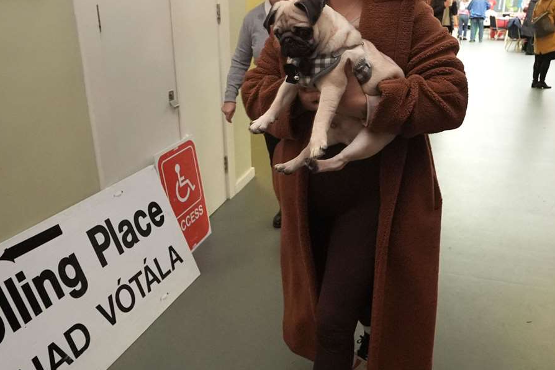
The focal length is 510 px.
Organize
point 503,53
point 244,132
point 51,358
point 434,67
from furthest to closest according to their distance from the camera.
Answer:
point 503,53
point 244,132
point 51,358
point 434,67

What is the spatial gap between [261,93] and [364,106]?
0.30 metres

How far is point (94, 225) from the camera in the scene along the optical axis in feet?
6.82

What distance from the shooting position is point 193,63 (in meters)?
3.04

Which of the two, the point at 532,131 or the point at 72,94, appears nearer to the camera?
the point at 72,94

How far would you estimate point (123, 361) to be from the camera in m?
2.02

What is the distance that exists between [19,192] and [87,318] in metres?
0.52

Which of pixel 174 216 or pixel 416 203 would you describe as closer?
pixel 416 203

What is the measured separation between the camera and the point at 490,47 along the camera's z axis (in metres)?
15.1

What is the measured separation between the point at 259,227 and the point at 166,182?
74cm

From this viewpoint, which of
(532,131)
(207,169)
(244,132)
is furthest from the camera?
(532,131)

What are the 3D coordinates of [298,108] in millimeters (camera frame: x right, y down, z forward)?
(55, -183, 1227)

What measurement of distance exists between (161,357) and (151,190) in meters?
0.78

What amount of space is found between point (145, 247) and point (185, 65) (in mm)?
1137

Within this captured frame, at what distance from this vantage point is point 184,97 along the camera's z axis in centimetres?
296

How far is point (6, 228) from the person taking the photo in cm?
186

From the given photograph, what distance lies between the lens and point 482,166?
430cm

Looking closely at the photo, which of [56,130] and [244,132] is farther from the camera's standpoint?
[244,132]

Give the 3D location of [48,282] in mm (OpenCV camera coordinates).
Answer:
(-795, 342, 1844)

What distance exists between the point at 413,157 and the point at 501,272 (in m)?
1.61

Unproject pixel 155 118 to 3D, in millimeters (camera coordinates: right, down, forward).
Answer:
(-617, -337, 2692)

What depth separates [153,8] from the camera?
2584 mm

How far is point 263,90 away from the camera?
1.27m
